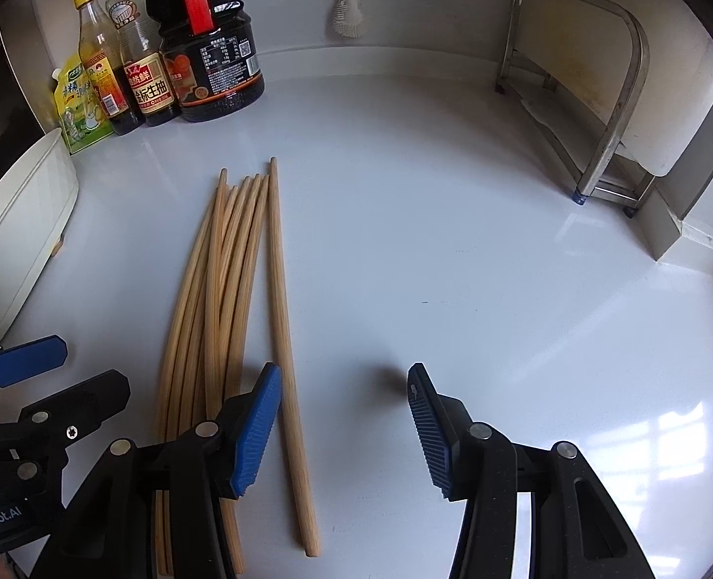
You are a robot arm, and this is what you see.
Next, the distance between pixel (444, 69) and pixel (173, 224). (Unit: cm)
34.2 cm
Which is closer to where the photo was taken from, pixel (173, 224) or pixel (444, 69)?
Pixel (173, 224)
distance from pixel (299, 162) to pixel (246, 307), in cm?
12.1 cm
Tell me how far into the scene pixel (246, 307) sits, measured from the camera. (Unit: cm)
14.2 cm
How much distance separates the camera from pixel (231, 221), in cm?
17.0 cm
Work out how far pixel (479, 101) is from pixel (231, 221). (Unit: cm)
29.0 cm
Pixel (312, 364) and pixel (479, 101): which is further from the camera?
Pixel (479, 101)
How far back from the lens is pixel (299, 162), in cm?
20.6 cm
